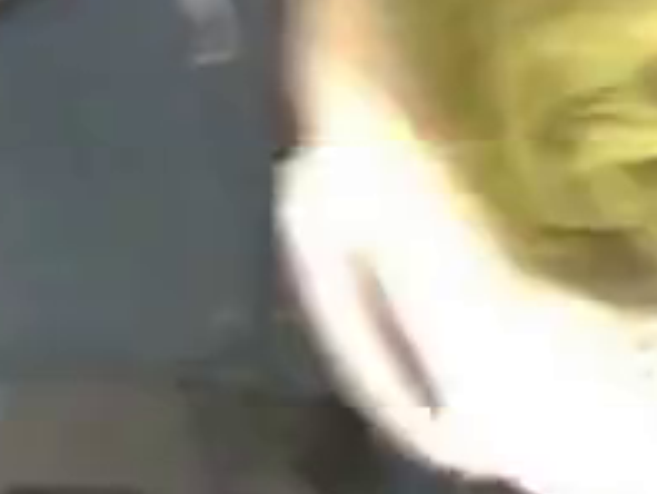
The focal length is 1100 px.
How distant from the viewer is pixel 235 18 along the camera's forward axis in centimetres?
61.4

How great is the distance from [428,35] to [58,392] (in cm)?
38.2

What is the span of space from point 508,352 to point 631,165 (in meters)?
0.10

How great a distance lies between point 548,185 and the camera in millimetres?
472

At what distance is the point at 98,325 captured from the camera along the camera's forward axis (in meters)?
0.72

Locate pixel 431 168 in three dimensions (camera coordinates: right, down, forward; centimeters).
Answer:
(4.4, -3.3, 48.2)

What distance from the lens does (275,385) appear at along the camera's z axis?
28.79 inches

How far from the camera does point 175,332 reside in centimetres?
72.1

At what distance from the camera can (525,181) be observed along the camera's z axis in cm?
48.1

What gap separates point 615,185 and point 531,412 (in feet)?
0.32

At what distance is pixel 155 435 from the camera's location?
0.68 m

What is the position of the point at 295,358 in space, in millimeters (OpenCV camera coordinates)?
(-23, 74, 726)

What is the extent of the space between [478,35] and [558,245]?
0.384 ft

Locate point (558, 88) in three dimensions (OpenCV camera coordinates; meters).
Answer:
(0.087, -0.060, 0.430)

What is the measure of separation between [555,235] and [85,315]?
0.34 m

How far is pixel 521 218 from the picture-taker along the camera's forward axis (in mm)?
505

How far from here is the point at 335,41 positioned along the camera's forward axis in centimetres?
34.2
